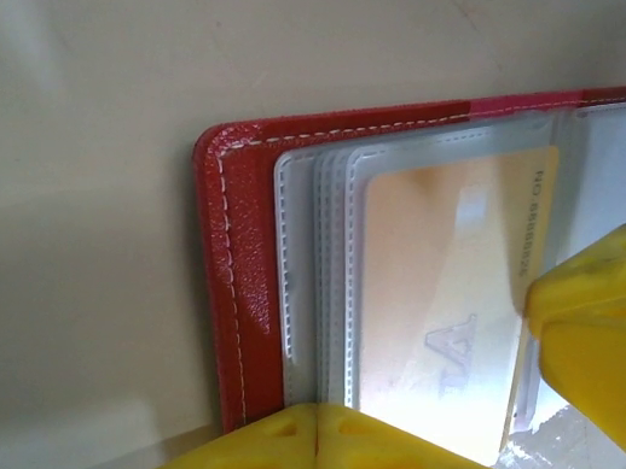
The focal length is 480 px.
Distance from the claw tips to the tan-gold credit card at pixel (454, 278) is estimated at 4.2cm.
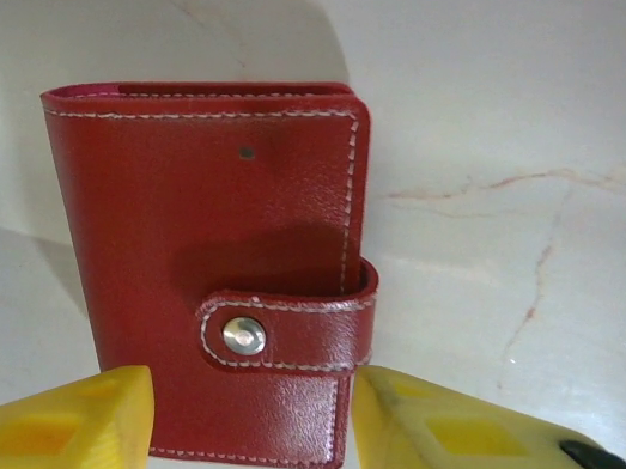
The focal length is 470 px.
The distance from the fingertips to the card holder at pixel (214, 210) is 3.8cm.
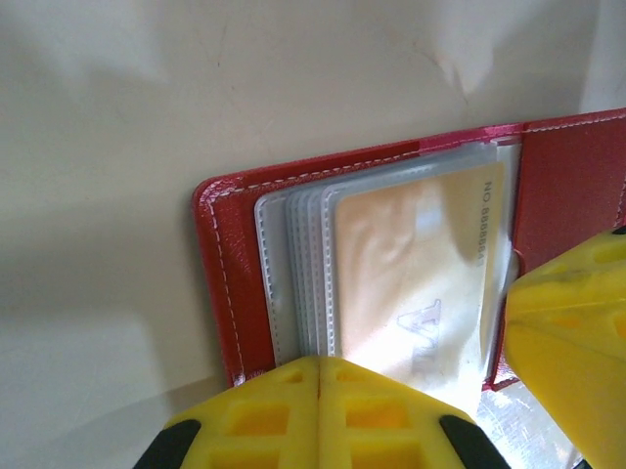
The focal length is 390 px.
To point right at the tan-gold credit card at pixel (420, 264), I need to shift 2.6cm right and 2.2cm up.
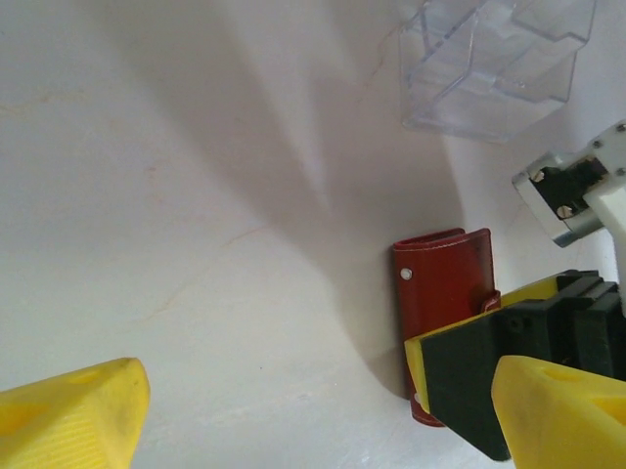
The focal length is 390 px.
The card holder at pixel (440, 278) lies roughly 13.8cm from the fingertips.
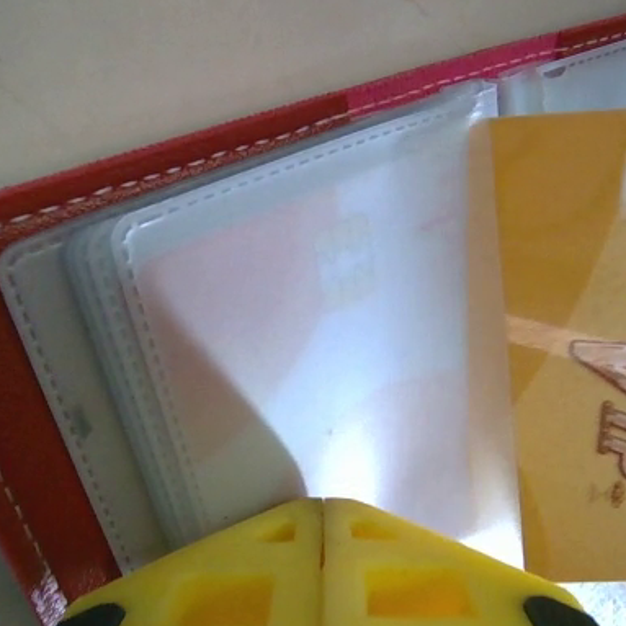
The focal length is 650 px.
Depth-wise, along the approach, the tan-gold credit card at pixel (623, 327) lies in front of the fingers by 2.0cm.
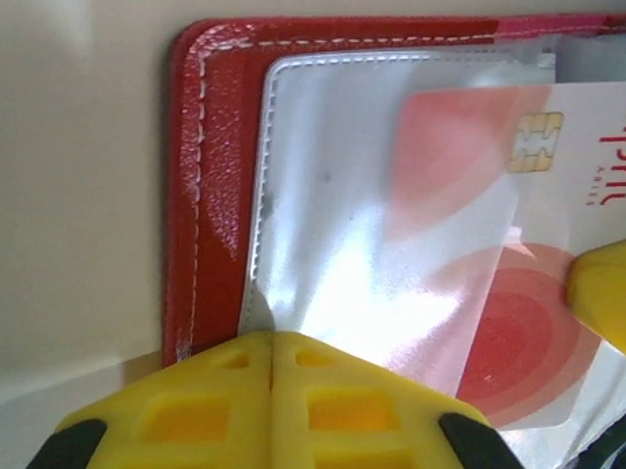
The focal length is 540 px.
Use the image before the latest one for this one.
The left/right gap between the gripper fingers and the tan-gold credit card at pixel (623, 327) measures 4.7cm right.
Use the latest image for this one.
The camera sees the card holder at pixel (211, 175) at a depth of 7.3cm.
